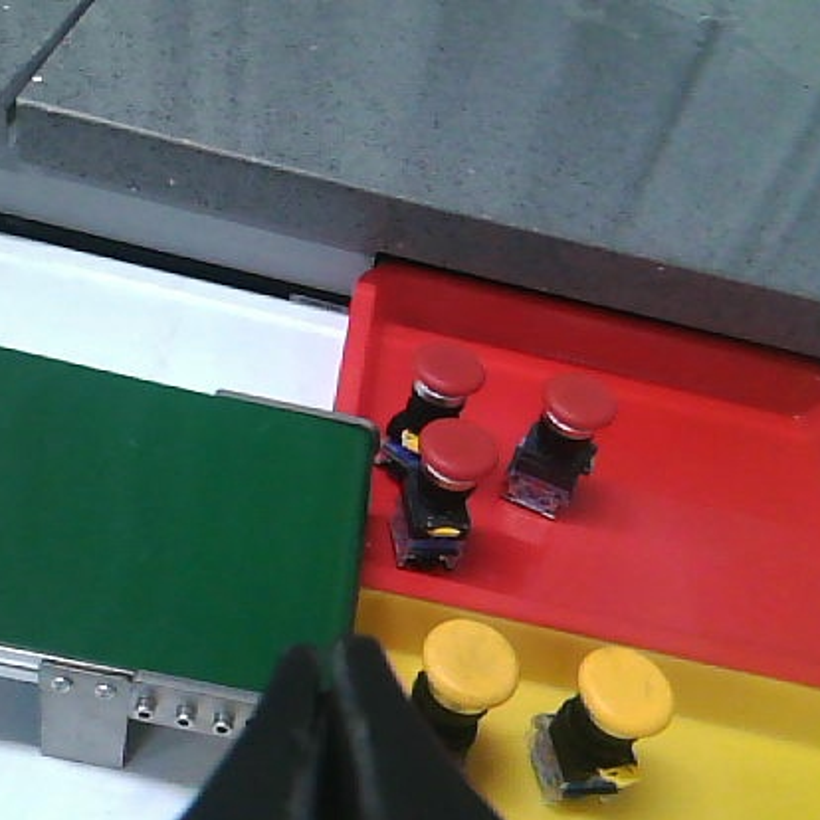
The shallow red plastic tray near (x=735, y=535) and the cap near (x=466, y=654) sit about 255mm from each other.
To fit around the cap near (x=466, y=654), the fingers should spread 36mm.
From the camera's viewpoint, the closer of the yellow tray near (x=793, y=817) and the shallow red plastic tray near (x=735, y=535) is the yellow tray.
